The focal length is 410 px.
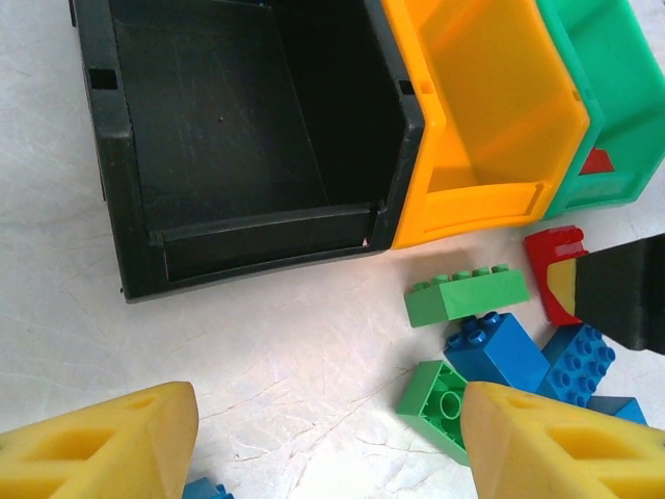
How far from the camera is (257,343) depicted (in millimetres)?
192

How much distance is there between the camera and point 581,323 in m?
0.267

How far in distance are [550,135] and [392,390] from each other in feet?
0.563

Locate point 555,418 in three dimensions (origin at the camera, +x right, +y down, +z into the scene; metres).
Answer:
(0.040, 0.030, 0.071)

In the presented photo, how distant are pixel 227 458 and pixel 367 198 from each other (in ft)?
0.430

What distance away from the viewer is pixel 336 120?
0.208 meters

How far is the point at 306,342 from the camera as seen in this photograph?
0.203 metres

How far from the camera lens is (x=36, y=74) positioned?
18.4 centimetres

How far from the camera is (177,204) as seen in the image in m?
0.192

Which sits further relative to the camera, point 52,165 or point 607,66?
point 607,66

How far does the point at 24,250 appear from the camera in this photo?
163 millimetres

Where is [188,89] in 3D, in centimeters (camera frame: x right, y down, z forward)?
(-7.2, -8.4, 21.1)

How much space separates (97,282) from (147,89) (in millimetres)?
99

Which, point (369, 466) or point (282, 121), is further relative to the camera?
point (282, 121)

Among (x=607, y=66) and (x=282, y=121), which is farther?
(x=607, y=66)

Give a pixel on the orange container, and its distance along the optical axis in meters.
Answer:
(488, 199), 0.223 meters

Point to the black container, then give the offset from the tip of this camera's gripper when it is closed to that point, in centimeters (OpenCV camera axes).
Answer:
[105, 156], offset (-6.4, -6.2, 2.3)

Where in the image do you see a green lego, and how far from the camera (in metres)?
(467, 296), 0.214 metres

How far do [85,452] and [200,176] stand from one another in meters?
0.150

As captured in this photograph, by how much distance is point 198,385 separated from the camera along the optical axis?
0.579 ft
